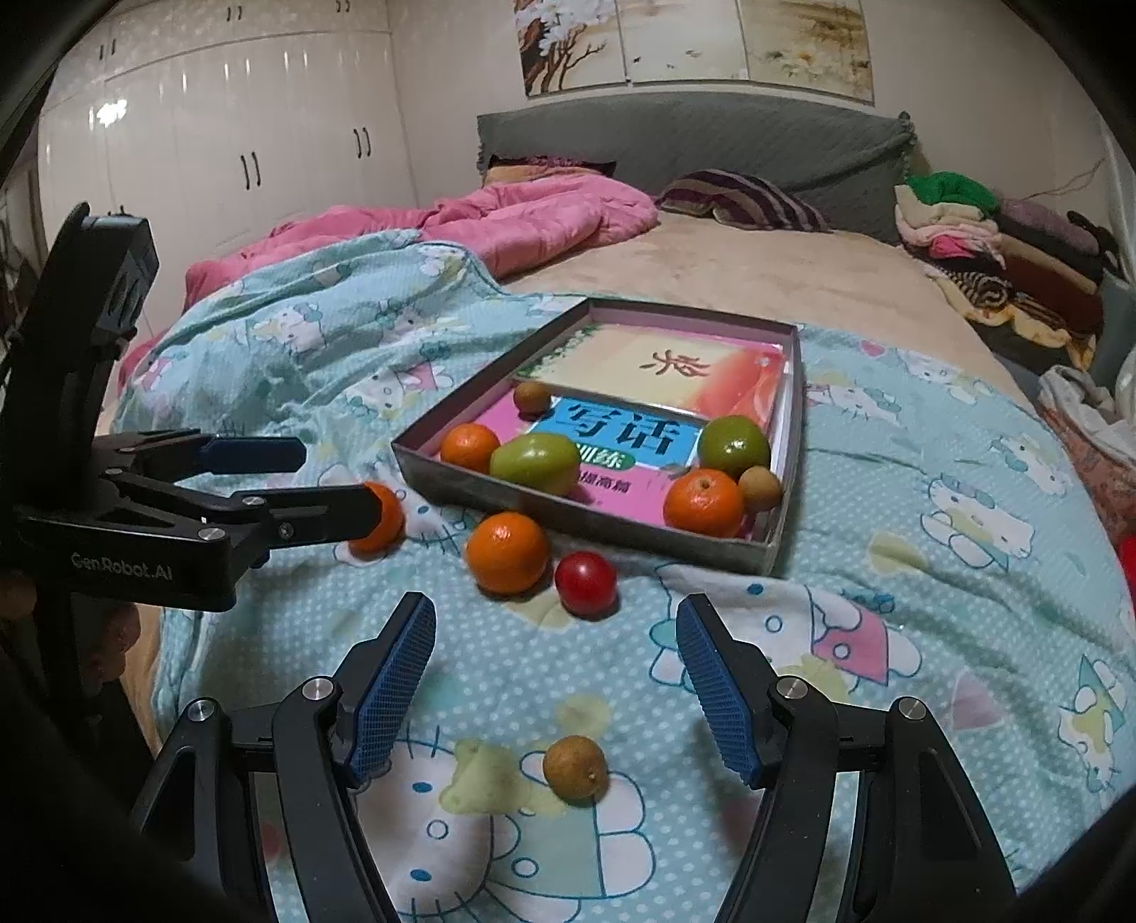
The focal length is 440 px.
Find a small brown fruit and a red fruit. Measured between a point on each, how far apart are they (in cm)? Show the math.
Small brown fruit: at (576, 769), depth ~ 13.1 cm
Red fruit: at (584, 584), depth ~ 18.7 cm
Offset across the image ~ 5.7 cm
Depth offset = 18.7 - 13.1 = 5.6 cm
Distance = sqrt(offset across the image**2 + depth offset**2) = sqrt(5.7**2 + 5.6**2) = 8.0 cm
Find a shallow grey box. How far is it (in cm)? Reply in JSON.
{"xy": [569, 513], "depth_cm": 20.7}
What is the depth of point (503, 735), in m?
0.152
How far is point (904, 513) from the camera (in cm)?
19.3
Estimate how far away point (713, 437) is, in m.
0.231
